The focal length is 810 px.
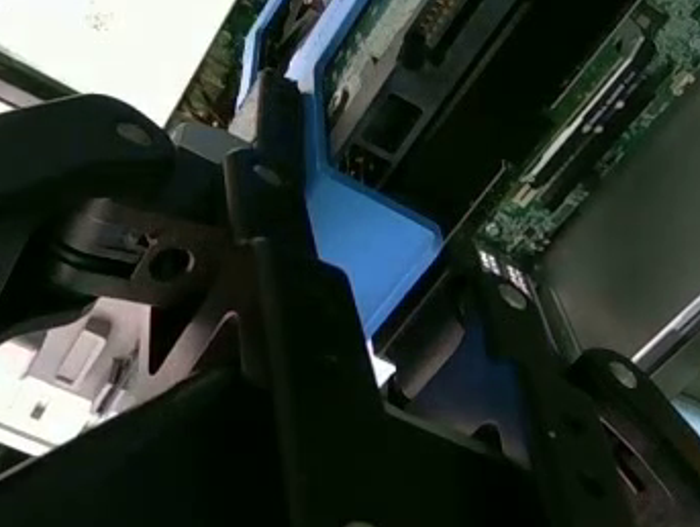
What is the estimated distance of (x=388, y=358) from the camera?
134mm

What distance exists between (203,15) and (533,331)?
0.688 ft

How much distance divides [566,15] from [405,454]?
76 millimetres

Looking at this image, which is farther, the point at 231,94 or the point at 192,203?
the point at 231,94

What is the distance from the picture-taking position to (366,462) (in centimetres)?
7.5

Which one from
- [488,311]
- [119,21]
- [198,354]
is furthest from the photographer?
[119,21]

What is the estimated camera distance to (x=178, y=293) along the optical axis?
108 mm

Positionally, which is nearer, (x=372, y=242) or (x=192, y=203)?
(x=192, y=203)

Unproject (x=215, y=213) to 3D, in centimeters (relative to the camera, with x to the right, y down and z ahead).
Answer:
(-1.8, -0.7, 10.8)

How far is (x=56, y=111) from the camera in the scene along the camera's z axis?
100mm

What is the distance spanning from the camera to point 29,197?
0.087 metres

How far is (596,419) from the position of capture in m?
0.101

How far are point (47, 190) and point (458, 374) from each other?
63 mm

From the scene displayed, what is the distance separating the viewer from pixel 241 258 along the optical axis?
9.6 cm

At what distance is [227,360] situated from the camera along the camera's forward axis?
0.296 ft

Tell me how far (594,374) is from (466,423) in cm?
2.2

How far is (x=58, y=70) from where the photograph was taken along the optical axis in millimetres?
296

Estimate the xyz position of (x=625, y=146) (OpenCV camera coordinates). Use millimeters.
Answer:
(161, -69, 483)

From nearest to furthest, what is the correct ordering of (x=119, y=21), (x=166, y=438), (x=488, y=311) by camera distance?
(x=166, y=438)
(x=488, y=311)
(x=119, y=21)

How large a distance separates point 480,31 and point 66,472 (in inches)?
3.68

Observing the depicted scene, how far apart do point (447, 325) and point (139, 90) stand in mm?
213

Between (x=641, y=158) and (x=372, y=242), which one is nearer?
(x=372, y=242)

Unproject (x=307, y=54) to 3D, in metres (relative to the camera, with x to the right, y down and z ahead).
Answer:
(-0.009, -0.044, 0.168)
